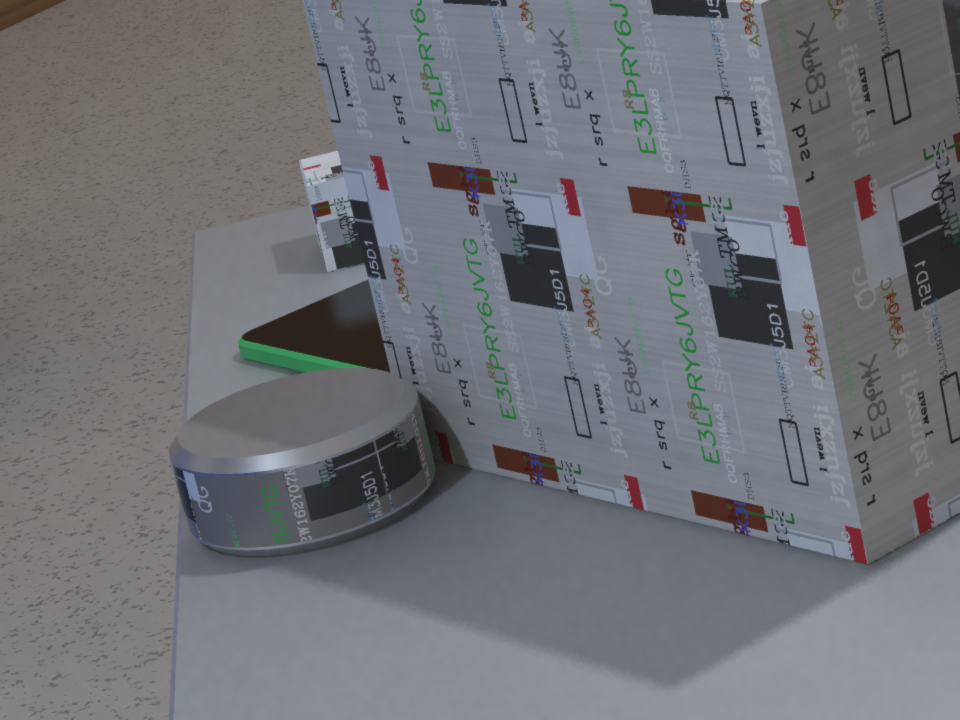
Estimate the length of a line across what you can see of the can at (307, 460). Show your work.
True size ≈ 8.4 cm
Edges: (179, 493), (426, 431)
Apparent size = √((426 - 179)² + (493 - 431)²) = 255 px
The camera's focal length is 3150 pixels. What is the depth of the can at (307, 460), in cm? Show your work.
Depth = focal length · true size / apparent size = 3150 · 8.4 / 255 = 103.8 cm
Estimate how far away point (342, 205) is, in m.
1.310
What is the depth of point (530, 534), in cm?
99.1
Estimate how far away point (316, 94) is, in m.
4.520
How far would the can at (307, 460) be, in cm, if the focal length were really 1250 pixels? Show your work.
Depth = focal length · true size / apparent size = 1250 · 8.4 / 255 = 41.2 cm
